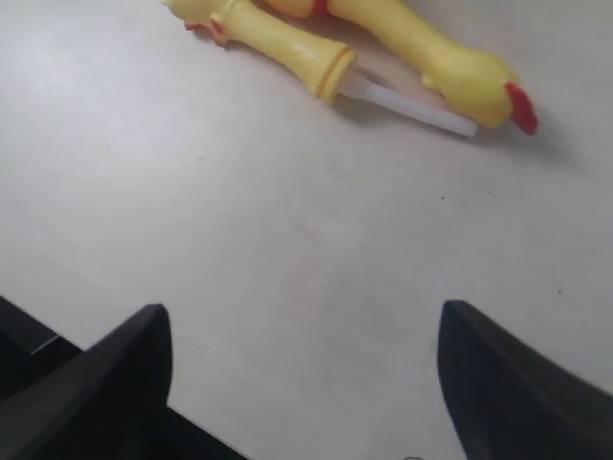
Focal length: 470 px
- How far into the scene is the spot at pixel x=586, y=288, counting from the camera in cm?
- 30.1 cm.
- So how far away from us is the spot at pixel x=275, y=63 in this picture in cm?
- The depth is 35.1 cm.
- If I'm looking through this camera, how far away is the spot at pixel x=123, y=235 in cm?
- The spot at pixel x=123, y=235 sits about 35.3 cm away.
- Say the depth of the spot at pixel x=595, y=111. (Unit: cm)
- That's 31.4 cm.
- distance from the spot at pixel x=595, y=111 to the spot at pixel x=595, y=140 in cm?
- Best guess: 1.9 cm.
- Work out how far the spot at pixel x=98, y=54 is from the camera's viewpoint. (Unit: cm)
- That's 37.6 cm.
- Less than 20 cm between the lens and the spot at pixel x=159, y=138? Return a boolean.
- False
